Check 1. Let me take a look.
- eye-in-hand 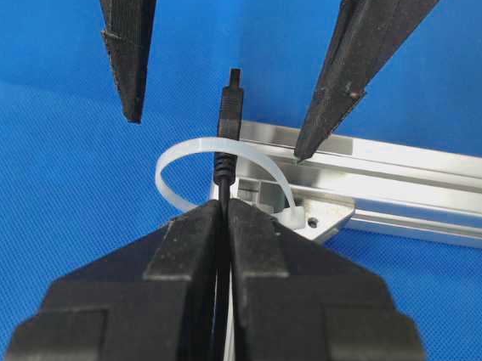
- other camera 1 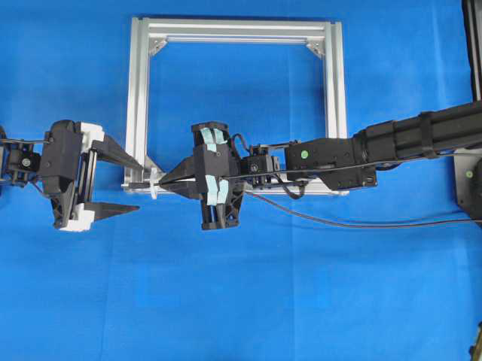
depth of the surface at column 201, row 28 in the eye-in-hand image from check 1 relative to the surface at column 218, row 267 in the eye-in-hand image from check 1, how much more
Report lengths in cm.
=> Estimated 15.9 centimeters.
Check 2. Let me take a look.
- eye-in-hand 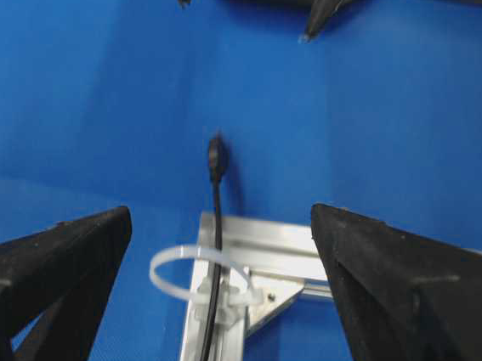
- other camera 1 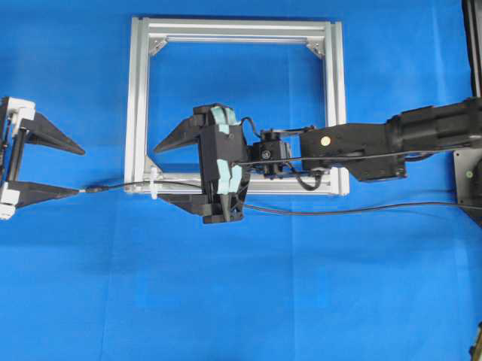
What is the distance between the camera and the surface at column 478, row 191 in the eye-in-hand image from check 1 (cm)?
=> It's 22.5 centimeters away.
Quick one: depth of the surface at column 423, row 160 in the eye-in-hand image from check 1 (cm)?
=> The depth is 22.7 centimeters.
